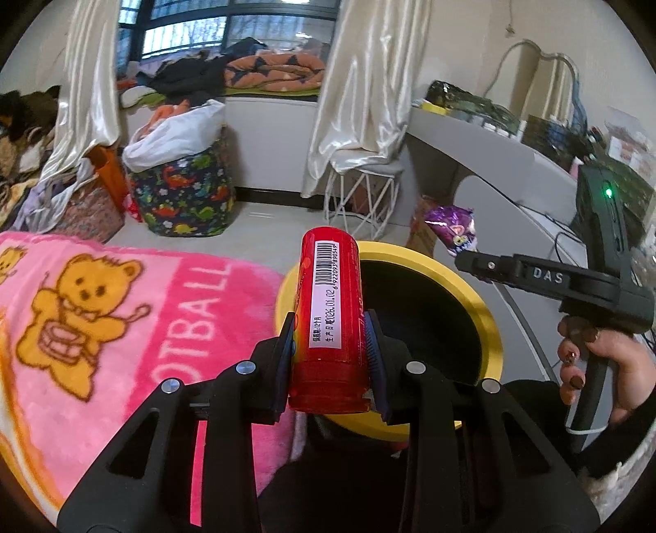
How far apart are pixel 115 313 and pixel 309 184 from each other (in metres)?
1.128

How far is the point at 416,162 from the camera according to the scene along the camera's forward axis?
50.09 inches

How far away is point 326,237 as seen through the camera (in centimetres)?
12.7

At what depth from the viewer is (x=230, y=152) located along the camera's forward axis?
1258 millimetres

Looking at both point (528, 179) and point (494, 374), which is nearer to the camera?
point (494, 374)

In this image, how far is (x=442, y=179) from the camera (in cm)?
133.7

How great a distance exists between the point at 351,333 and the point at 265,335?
0.181 meters

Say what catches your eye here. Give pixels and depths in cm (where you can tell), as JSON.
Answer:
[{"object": "white desk", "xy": [492, 152], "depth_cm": 53.3}, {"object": "pink teddy-bear blanket", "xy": [103, 328]}, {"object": "red can", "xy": [330, 320], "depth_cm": 9.7}, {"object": "white wire stool", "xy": [361, 197]}, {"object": "dinosaur-print hamper", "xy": [185, 201], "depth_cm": 94.5}]

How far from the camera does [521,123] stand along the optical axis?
2.091 feet

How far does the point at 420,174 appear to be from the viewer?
1.318 metres

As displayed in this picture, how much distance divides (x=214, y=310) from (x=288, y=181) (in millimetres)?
1252

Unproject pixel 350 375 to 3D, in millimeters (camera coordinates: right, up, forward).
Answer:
(8, -43, 86)

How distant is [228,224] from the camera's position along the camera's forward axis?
1237mm

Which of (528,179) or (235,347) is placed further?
(528,179)

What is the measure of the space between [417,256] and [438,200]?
0.966 metres

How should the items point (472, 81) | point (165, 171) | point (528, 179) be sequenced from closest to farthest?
point (528, 179) → point (165, 171) → point (472, 81)

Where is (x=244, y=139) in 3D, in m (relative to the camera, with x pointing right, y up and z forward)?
(-0.458, 0.663, 1.214)

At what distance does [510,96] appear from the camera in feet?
3.429
